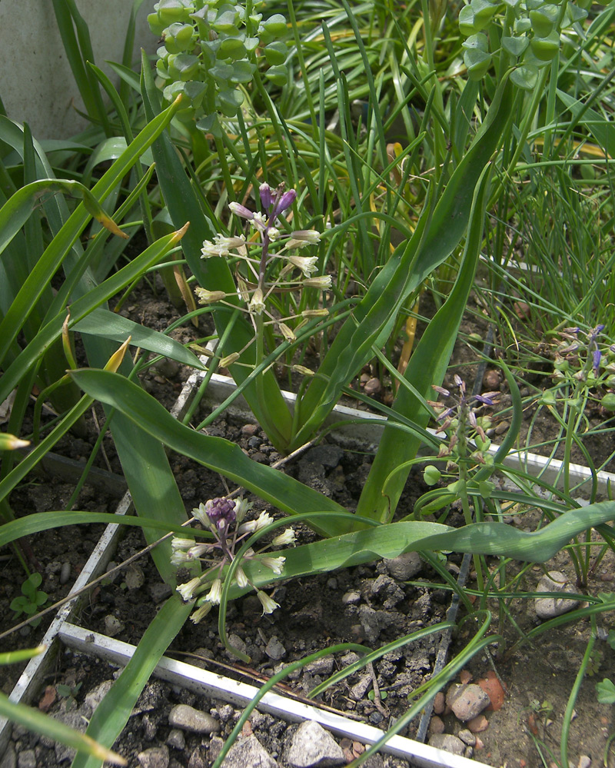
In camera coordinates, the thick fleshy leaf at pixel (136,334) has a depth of 49.8 centimeters.
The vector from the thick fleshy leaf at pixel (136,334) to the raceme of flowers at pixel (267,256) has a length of 9.1 centimeters.
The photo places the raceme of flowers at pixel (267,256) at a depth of 46.1 centimeters.
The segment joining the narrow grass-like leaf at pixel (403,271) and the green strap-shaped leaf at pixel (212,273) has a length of 11.1 centimeters.
